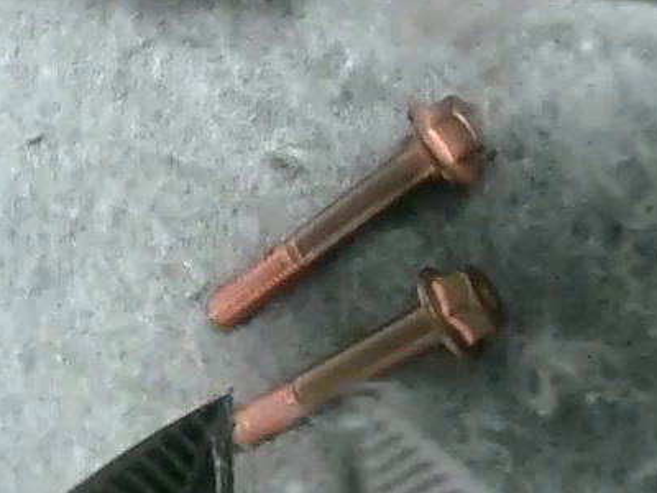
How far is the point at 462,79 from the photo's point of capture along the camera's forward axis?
159 millimetres

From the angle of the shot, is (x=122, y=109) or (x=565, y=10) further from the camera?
(x=122, y=109)

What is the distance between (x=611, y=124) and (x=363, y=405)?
7.5 centimetres

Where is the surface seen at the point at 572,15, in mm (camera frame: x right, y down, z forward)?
(46, -44, 151)

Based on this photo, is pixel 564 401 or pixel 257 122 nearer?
pixel 564 401

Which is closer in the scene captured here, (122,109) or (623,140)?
(623,140)

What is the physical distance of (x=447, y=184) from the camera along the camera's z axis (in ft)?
0.520

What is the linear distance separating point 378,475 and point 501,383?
0.175 feet

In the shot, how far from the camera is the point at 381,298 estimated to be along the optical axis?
0.535ft

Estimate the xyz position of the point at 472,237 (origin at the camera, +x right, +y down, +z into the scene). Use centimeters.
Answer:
(2.9, -0.2, 15.5)

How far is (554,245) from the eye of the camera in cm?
14.8

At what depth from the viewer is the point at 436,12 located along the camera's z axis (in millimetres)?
163

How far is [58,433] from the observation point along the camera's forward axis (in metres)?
0.204

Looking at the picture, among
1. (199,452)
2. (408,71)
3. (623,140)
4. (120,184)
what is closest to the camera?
(199,452)

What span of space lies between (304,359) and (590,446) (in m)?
0.062

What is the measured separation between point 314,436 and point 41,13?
0.483ft

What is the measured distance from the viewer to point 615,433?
141mm

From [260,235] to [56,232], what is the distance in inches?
2.74

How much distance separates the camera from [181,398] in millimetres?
185

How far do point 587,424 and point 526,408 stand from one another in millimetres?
11

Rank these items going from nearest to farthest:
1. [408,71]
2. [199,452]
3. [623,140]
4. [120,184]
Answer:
[199,452] → [623,140] → [408,71] → [120,184]

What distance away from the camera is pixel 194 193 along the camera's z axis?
7.40 inches

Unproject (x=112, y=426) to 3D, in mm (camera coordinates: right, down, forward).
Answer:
(-59, 49, 195)
